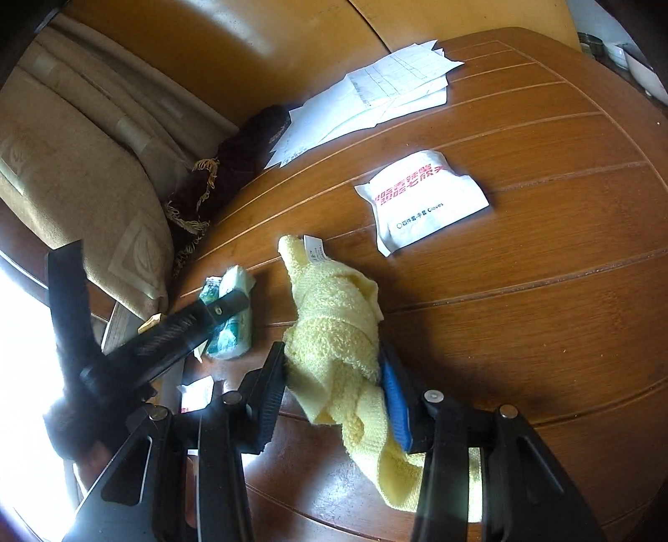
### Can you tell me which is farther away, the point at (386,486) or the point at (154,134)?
point at (154,134)

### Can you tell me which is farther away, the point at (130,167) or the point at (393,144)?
point at (130,167)

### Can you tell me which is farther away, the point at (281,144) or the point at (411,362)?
point at (281,144)

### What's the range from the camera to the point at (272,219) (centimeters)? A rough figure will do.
27

